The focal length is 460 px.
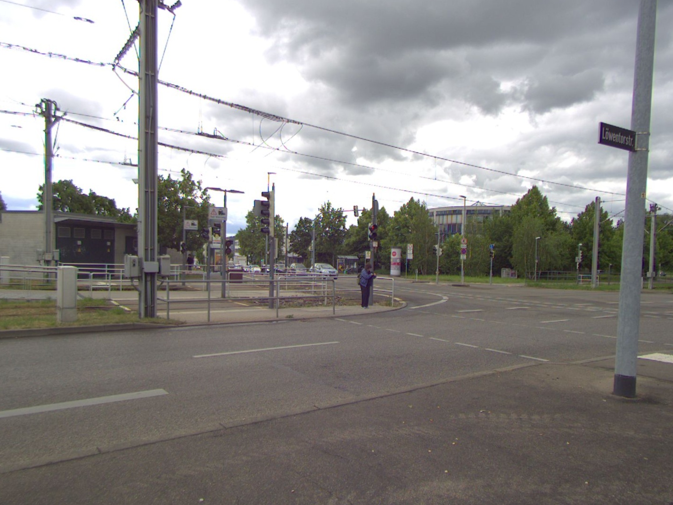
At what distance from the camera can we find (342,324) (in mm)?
10848

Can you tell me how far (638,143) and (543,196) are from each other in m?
69.0

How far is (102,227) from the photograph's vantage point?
29619mm

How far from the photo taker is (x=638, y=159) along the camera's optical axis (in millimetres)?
5208

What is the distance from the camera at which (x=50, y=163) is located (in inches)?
830

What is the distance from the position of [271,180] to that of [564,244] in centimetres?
6794

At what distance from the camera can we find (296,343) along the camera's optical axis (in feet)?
27.2

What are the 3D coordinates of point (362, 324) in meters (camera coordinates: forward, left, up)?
(11.05, -0.60, -1.63)

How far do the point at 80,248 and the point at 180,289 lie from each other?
512 inches

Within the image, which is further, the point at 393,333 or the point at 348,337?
the point at 393,333

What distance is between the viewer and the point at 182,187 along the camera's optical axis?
33.5m

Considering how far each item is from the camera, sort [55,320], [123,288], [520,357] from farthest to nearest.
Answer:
[123,288], [55,320], [520,357]

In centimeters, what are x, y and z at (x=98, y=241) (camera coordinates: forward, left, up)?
(2925, 1562, 72)

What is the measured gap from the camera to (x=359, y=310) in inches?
559

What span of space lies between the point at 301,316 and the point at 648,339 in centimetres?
763

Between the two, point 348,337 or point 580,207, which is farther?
point 580,207

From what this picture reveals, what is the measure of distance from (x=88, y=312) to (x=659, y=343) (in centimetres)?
1291

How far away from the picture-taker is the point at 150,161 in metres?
10.9

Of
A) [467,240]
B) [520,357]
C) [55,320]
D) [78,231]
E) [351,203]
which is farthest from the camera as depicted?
[467,240]

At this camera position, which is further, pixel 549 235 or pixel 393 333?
pixel 549 235

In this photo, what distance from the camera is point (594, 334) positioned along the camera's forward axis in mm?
10600

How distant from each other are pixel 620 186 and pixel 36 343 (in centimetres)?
855

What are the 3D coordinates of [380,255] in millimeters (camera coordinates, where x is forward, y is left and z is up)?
(78014, -7087, -594)
